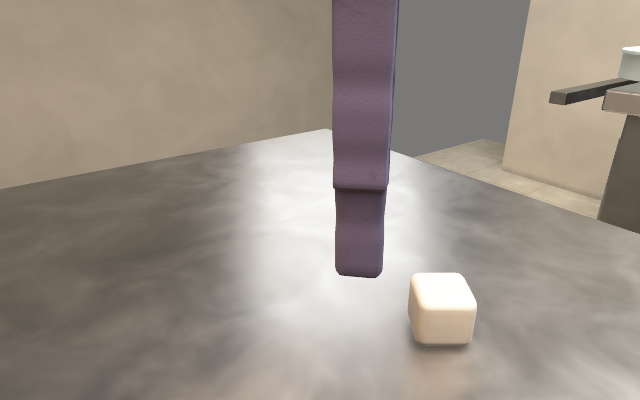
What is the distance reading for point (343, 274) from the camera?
0.518 ft

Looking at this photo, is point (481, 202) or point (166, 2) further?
point (166, 2)

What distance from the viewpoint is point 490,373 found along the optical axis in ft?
0.665

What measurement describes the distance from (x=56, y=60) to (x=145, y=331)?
3.004 m

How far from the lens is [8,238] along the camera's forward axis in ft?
1.094

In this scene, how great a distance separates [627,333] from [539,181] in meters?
2.948

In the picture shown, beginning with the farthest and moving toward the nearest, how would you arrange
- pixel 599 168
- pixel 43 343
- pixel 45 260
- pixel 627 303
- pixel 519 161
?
1. pixel 519 161
2. pixel 599 168
3. pixel 45 260
4. pixel 627 303
5. pixel 43 343

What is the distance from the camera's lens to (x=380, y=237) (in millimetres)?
150

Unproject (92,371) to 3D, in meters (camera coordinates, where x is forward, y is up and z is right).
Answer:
(0.207, -0.085, -0.113)

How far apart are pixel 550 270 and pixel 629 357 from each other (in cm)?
7.9

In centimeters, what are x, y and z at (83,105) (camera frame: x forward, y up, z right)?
(278.4, 63.1, -157.8)

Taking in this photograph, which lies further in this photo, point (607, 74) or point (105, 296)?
point (607, 74)

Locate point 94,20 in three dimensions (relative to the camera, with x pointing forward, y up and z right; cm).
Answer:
(266.5, 114.7, -144.1)

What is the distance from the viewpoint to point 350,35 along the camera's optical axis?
4.74 inches

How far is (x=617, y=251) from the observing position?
0.997 ft

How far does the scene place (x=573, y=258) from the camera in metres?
0.296

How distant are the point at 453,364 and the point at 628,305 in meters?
0.125

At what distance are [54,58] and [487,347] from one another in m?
3.116

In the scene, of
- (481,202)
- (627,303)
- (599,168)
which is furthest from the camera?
(599,168)

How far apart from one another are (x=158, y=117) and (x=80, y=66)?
58.2 cm

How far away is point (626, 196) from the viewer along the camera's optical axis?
99.3 centimetres

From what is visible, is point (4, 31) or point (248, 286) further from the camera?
point (4, 31)

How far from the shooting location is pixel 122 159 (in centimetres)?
303.6
